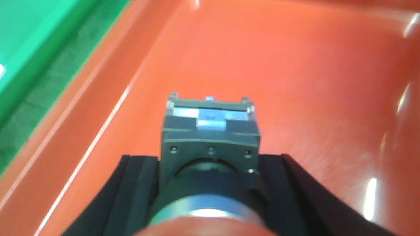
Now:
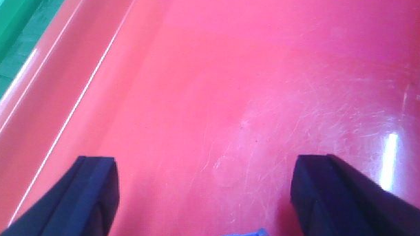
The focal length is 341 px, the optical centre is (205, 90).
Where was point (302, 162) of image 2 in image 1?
on the gripper
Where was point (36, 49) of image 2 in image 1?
[73, 83]
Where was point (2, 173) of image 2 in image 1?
[37, 184]
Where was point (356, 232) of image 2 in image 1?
on the gripper
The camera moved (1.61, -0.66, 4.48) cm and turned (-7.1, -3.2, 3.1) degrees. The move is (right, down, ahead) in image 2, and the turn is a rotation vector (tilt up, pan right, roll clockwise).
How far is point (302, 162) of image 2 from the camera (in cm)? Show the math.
Same point in image 1: it moves with the camera, so can't triangulate
Depth by eye ~ 10.5 cm
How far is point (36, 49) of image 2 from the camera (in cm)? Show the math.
Same point in image 1: (73, 83)
Lens distortion: small
With the camera's turn undone = (73, 83) rotated by (7.1, 3.2, -3.1) degrees = (92, 48)
Parallax in x = 92 - 36 = 56 px
Pixels from centre = 92 - 205 = -113 px
Depth = (focal length * move right - pixels from centre * move ahead) / parallax = (341 * 1.61 - (-113) * 4.48) / 56 = (549.01 - (-506.24)) / 56 = 1055.25 / 56 = 18.8 cm
